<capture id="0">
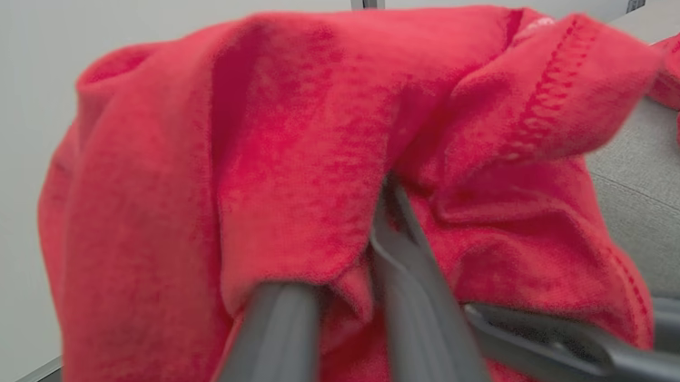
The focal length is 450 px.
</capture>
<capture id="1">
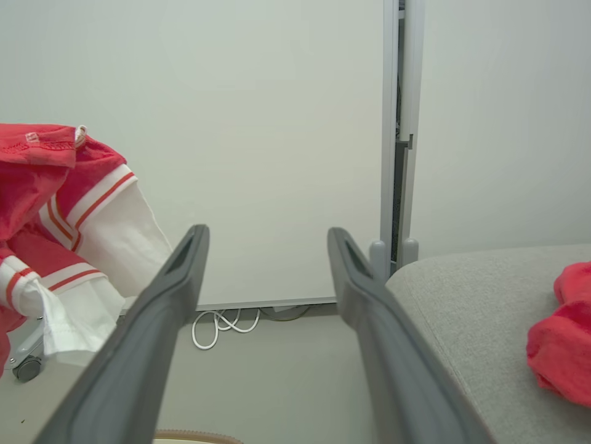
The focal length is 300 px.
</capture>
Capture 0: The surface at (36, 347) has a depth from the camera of sixty-six centimetres.
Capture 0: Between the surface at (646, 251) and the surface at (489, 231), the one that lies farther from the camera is the surface at (646, 251).
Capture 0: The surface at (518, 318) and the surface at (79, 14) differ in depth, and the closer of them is the surface at (518, 318).
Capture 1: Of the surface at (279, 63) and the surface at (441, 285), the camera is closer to the surface at (441, 285).
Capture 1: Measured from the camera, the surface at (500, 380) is twenty-eight centimetres away.
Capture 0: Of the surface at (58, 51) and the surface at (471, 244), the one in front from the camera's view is the surface at (471, 244).
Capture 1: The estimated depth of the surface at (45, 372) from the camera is seventy-five centimetres.
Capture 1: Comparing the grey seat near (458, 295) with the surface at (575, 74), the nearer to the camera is the grey seat near (458, 295).
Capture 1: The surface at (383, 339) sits seven centimetres from the camera.
